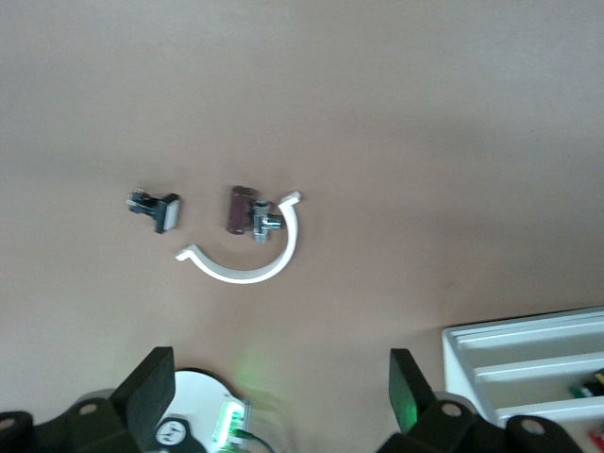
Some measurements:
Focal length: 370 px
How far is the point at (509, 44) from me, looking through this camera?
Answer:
That's 41.2 cm.
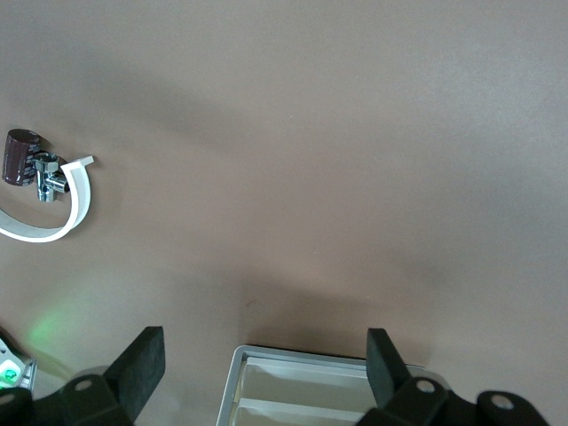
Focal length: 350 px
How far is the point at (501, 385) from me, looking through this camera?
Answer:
That's 50.6 cm.
